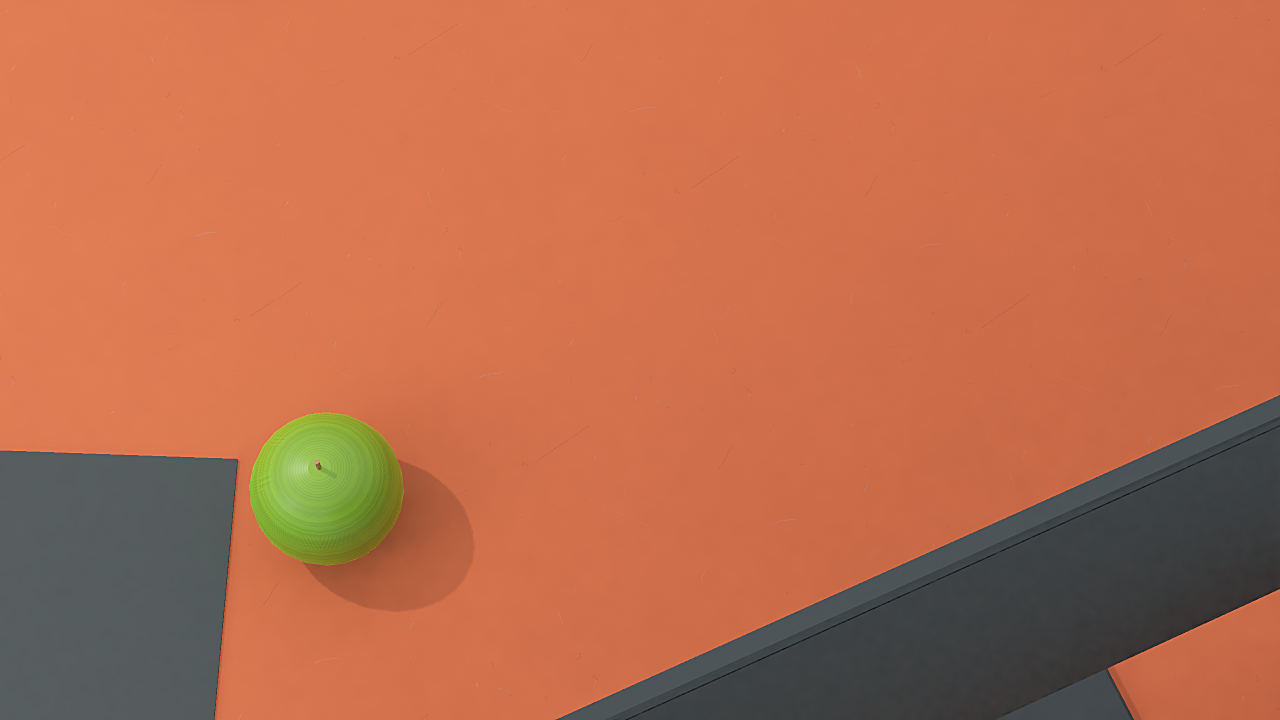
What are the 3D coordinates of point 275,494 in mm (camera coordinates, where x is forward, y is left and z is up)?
(1374, 181, -67)

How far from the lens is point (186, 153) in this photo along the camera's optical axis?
150.7 cm

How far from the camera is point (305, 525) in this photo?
4.498ft

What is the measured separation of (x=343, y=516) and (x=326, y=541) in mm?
16

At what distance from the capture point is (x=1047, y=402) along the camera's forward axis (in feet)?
4.783

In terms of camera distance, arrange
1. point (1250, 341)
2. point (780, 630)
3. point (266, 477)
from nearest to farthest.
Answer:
point (780, 630), point (266, 477), point (1250, 341)

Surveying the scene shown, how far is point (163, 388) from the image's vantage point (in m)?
1.461

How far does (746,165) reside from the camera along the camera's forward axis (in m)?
1.504

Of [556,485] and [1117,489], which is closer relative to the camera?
[1117,489]

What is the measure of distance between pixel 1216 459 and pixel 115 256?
71.7 centimetres

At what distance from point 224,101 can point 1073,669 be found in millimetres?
574

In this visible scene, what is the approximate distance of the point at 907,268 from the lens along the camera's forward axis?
4.867ft

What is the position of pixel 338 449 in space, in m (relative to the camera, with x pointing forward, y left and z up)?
(1.376, 0.150, -0.045)

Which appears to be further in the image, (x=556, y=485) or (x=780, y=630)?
(x=556, y=485)

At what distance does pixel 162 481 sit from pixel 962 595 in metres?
0.584

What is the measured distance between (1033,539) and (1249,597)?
0.374 meters

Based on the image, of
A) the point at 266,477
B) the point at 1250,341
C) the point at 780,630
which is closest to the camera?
the point at 780,630

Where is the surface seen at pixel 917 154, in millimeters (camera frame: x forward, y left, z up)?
(1506, -151, 112)

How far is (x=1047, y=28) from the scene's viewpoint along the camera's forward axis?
1.532 m

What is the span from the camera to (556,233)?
4.890 feet

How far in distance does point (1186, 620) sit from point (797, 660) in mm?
365

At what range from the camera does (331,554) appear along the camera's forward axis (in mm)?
1384
